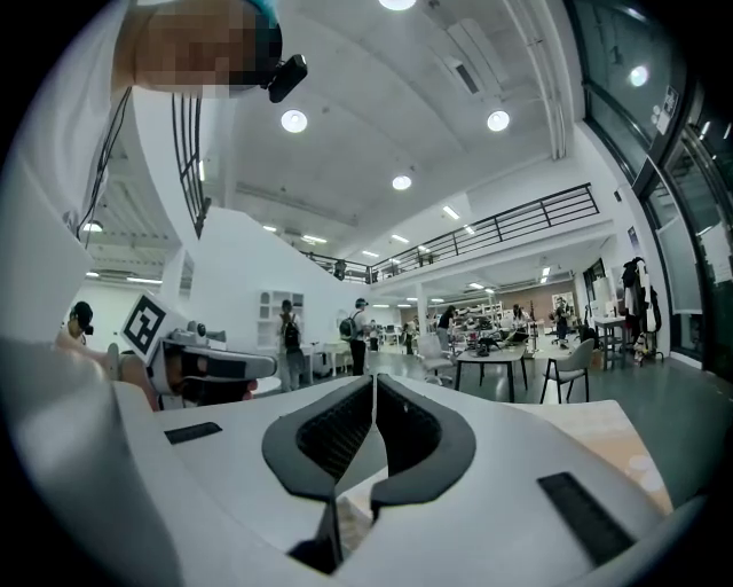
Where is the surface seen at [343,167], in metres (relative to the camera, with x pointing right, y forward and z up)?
(-0.997, 4.464, 3.717)

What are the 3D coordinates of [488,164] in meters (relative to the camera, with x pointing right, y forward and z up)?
(2.970, 3.457, 3.377)

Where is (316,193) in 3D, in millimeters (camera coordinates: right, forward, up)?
(-2054, 5291, 3407)

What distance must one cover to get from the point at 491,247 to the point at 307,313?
175.09 inches

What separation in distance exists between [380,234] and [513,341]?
576.7 centimetres

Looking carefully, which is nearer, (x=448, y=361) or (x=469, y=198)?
(x=448, y=361)

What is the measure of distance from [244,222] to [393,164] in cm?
426.8

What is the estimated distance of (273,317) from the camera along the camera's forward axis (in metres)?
2.975

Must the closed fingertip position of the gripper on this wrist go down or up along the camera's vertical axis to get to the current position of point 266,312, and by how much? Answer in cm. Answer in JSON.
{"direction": "down", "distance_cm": 33.4}

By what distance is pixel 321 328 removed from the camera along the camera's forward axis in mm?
3793

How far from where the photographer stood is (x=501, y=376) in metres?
2.410

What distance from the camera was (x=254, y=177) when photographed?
4.150m

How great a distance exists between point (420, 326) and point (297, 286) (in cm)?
354.7

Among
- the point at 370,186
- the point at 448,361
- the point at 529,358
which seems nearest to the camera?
the point at 529,358

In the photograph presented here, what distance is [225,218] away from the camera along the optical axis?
2.547 m

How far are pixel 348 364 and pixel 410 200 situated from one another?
5321mm

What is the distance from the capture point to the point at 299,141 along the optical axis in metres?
3.431

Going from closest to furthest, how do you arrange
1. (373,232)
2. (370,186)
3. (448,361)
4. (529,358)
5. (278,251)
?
1. (529,358)
2. (448,361)
3. (278,251)
4. (370,186)
5. (373,232)

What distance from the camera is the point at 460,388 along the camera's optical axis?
2.318 metres

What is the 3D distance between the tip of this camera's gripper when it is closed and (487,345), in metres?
1.955

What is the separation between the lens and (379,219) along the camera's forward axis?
6.368m

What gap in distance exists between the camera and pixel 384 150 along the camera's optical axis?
3982 millimetres

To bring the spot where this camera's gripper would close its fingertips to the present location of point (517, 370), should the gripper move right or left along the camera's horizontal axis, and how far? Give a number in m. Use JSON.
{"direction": "right", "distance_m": 2.576}

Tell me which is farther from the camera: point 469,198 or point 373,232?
point 373,232

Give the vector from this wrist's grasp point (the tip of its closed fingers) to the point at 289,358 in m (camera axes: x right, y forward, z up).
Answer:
(-1.382, 2.371, -1.007)

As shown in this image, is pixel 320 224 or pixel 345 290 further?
pixel 320 224

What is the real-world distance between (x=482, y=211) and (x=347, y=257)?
5.907 meters
